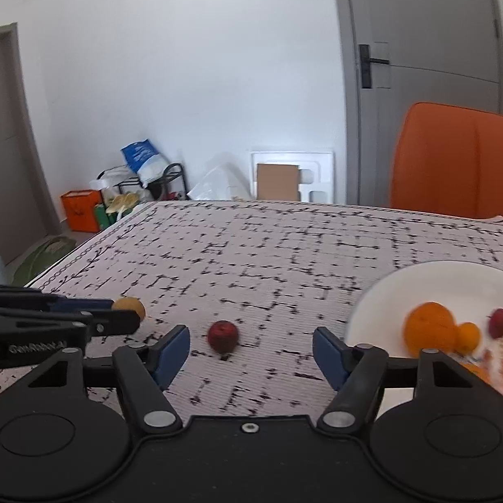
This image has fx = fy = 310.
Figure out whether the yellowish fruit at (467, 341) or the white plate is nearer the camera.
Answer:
The yellowish fruit
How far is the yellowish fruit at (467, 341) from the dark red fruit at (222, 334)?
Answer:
0.185 m
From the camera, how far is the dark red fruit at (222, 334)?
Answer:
0.225 m
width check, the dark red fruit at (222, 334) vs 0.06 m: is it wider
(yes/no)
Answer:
No
